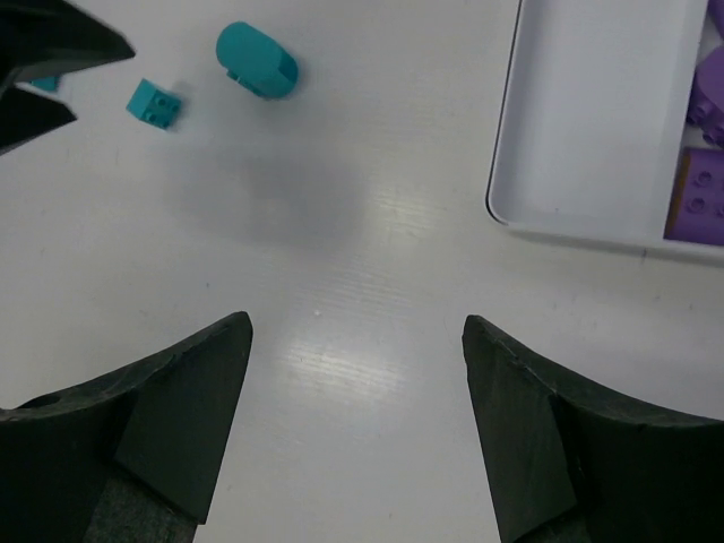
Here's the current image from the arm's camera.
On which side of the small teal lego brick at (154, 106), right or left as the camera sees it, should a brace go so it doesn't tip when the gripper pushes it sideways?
Left.
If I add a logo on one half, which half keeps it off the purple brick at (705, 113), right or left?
Left.
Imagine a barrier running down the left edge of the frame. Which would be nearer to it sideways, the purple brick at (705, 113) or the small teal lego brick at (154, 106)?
The small teal lego brick.
